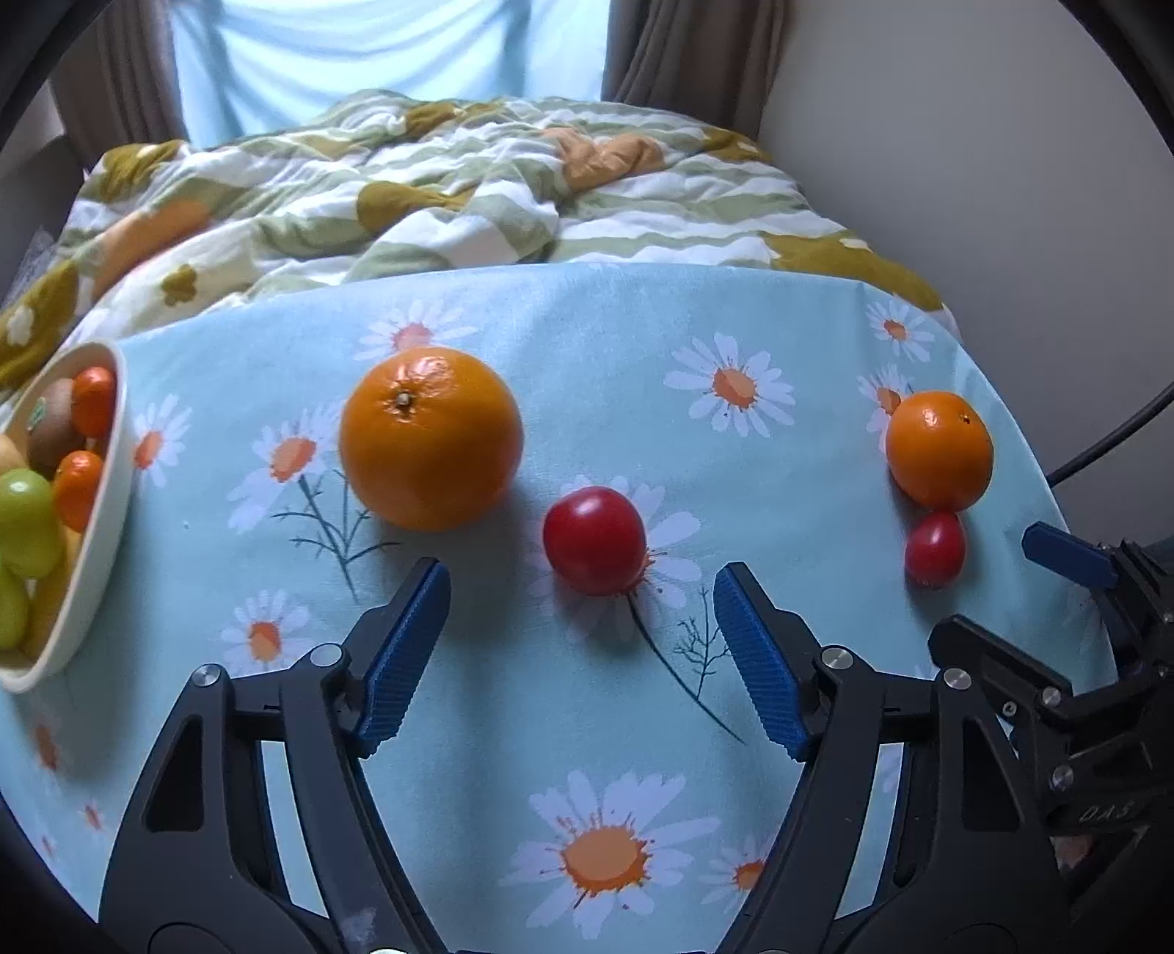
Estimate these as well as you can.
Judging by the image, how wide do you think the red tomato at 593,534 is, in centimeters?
Looks like 2.9 cm.
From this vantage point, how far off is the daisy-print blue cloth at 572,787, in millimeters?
Close to 107 mm.
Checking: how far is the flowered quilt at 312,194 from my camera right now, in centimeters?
About 51.9 cm.
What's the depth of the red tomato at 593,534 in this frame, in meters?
Somewhere near 0.126 m.
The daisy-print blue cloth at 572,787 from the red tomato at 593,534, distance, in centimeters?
Around 7.9 cm.
